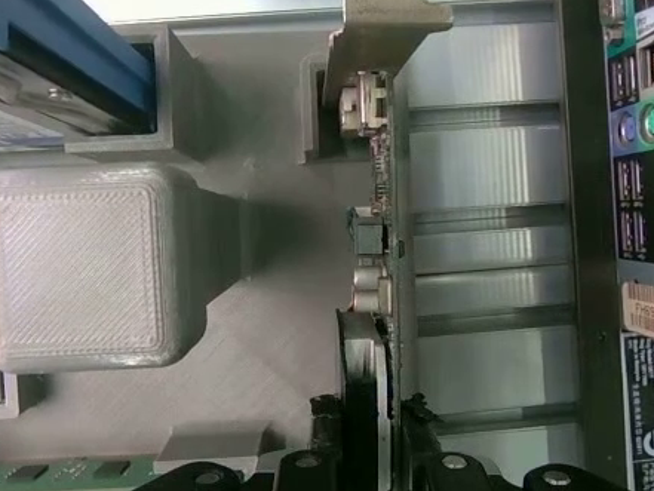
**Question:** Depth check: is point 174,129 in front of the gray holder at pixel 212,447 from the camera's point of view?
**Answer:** yes

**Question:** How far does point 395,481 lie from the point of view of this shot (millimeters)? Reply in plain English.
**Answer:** The estimated depth of point 395,481 from the camera is 141 millimeters.

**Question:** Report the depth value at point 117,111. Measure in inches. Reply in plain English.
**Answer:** Looking through the camera, point 117,111 is about 6.3 inches away.

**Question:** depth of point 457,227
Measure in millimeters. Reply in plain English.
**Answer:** The camera sees point 457,227 at a depth of 227 millimeters.

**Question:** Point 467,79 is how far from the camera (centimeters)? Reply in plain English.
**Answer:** Point 467,79 lies at roughly 22.4 centimeters from the camera.

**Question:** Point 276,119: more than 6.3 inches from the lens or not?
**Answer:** yes

